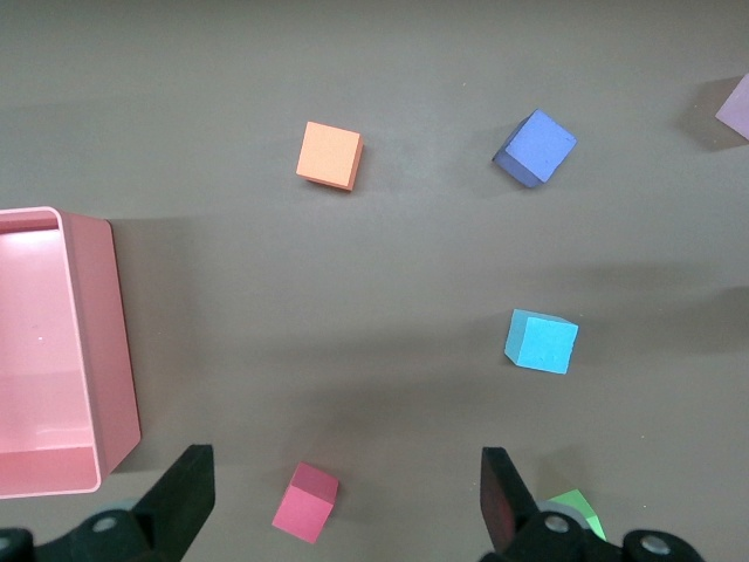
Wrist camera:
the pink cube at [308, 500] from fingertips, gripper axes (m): left 0.074 / down 0.228 / forward 0.360
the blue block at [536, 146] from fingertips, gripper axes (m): right 0.184 / up 0.185 / forward 0.350
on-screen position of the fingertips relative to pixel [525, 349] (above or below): below
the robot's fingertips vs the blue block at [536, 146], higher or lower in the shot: lower
